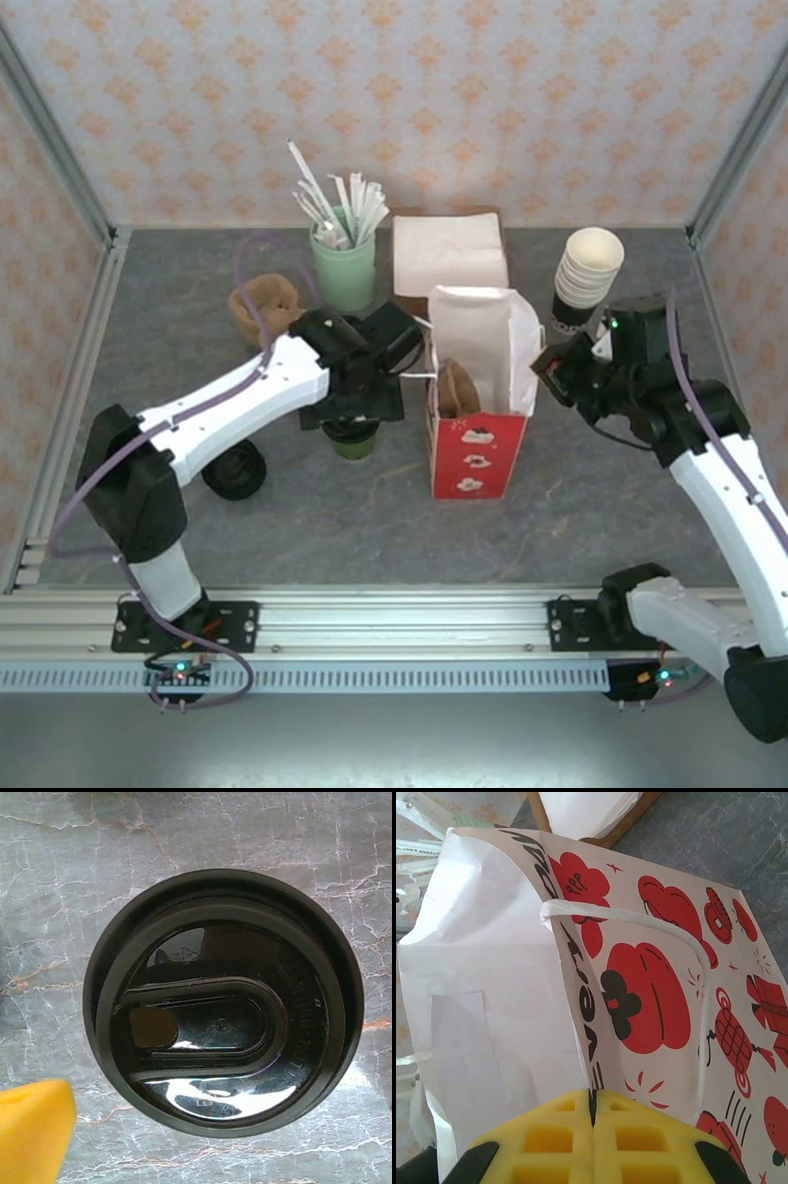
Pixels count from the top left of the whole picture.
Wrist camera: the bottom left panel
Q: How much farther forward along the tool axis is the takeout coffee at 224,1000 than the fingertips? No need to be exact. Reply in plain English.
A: Counting only the direction the gripper points, the takeout coffee at 224,1000 is ahead of the jaw tips by 2 cm.
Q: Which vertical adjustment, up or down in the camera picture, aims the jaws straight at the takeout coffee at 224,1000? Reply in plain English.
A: For the jaws to point directly at the takeout coffee at 224,1000, the camera frame direction is up.
